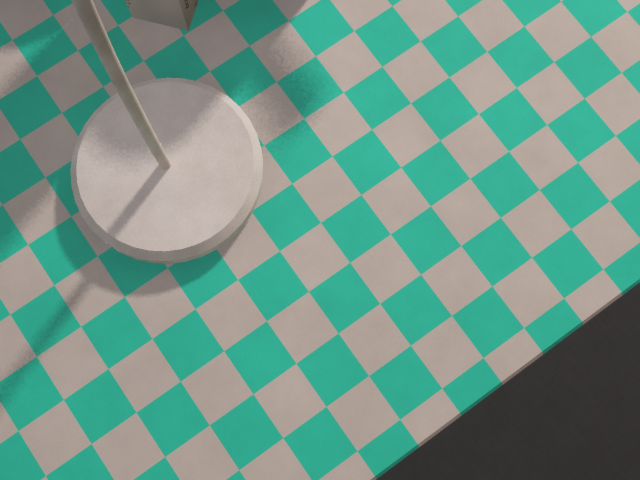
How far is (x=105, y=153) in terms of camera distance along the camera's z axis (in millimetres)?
499

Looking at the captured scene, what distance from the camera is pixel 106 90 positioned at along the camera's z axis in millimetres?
527

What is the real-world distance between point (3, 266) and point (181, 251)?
0.375ft

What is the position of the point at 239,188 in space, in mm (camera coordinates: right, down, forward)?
(-49, -31, 494)

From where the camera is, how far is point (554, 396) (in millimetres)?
1171

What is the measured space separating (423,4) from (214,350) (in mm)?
266

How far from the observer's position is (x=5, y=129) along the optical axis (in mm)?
521

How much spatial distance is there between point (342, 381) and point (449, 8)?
0.843 feet

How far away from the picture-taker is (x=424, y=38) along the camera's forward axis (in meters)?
0.536

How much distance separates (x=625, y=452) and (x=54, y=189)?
943 mm

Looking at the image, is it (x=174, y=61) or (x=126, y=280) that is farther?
(x=174, y=61)

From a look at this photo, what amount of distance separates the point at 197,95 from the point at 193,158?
4.2 centimetres

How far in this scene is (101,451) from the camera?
0.476 metres

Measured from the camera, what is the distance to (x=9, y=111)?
52.4 centimetres

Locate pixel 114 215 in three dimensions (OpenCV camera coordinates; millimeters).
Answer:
(-125, -15, 490)

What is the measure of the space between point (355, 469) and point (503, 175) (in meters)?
0.204

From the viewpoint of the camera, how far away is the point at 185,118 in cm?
50.4

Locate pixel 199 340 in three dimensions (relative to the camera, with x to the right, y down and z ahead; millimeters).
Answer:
(-73, 61, 491)

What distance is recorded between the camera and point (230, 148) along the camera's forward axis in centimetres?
49.9
